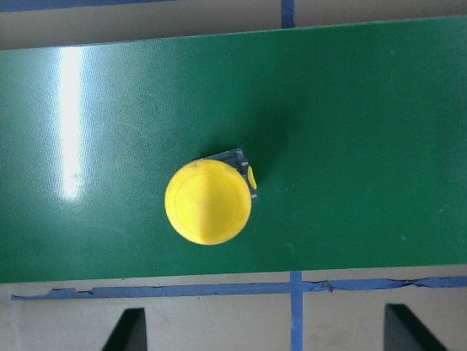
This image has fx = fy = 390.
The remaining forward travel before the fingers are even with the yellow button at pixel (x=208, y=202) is 29 millimetres.
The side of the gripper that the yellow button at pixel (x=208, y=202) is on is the left.
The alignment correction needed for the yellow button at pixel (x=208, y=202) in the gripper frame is 24 millimetres to the left and 41 millimetres up.
